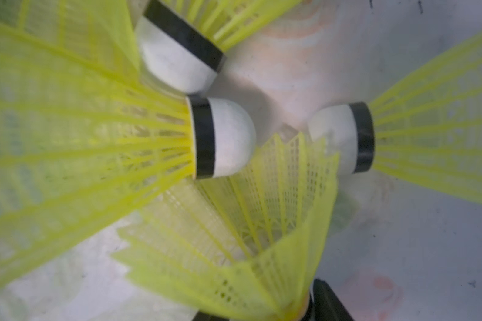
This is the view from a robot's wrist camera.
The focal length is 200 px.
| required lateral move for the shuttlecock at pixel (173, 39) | Left. |
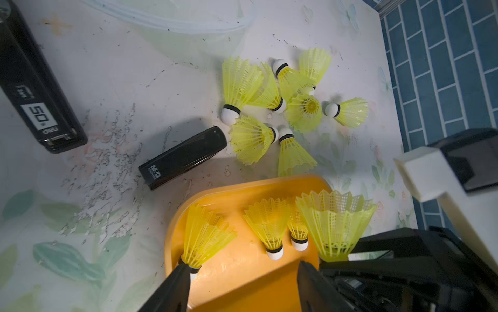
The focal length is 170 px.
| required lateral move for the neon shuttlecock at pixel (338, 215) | Right. |
